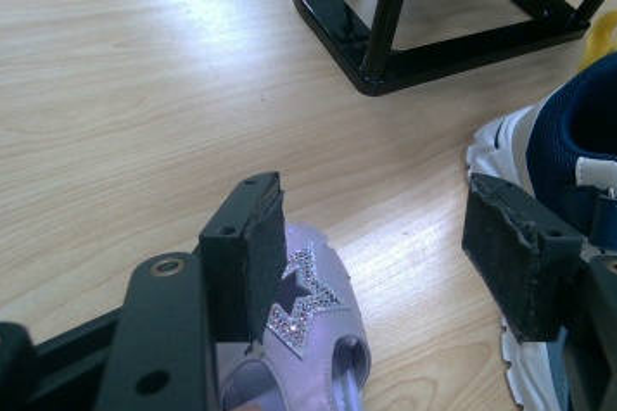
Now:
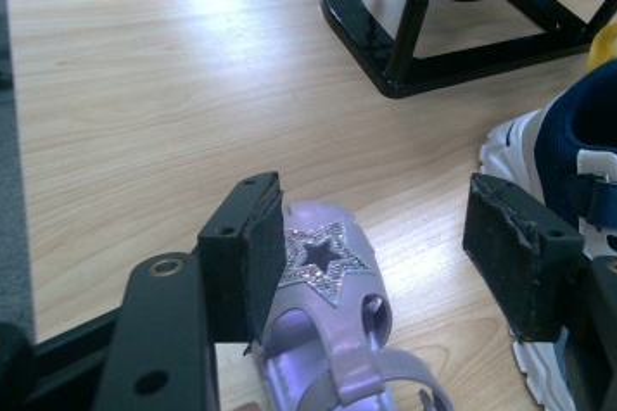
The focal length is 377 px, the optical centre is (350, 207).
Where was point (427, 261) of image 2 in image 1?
[411, 280]
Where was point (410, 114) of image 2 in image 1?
[390, 113]
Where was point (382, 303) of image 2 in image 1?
[358, 341]
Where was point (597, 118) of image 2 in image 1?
[594, 118]
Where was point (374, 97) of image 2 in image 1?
[350, 95]
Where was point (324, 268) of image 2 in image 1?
[288, 308]
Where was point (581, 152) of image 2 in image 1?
[580, 161]
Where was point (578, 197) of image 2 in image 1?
[577, 210]
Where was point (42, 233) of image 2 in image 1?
out of view
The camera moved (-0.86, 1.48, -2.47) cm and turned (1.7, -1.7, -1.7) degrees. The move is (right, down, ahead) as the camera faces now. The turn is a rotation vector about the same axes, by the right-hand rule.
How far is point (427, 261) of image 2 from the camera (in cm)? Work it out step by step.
Same point in image 1: (411, 280)
Lens distortion: small
With the camera's turn undone = (411, 280) rotated by (-1.7, 1.7, 1.7) degrees = (421, 294)
Disparity in y = 294 − 261 = 33 px
Pixels from centre = 294 − 207 = 87 px
Depth = (focal length × move down − pixels from centre × move ahead) ÷ disparity = (377 × 1.48 − 87 × (-2.47)) ÷ 33 = (557.96 − (-214.89)) ÷ 33 = 772.85 ÷ 33 = 23.4 cm
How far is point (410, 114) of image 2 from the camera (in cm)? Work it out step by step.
Same point in image 1: (390, 113)
Lens distortion: small
With the camera's turn undone = (390, 113) rotated by (-1.7, 1.7, 1.7) degrees = (404, 126)
Disparity in y = 126 − 114 = 12 px
Pixels from centre = 126 − 207 = -81 px
Depth = (focal length × move down − pixels from centre × move ahead) ÷ disparity = (377 × 1.48 − (-81) × (-2.47)) ÷ 12 = (557.96 − 200.07) ÷ 12 = 357.89 ÷ 12 = 29.8 cm
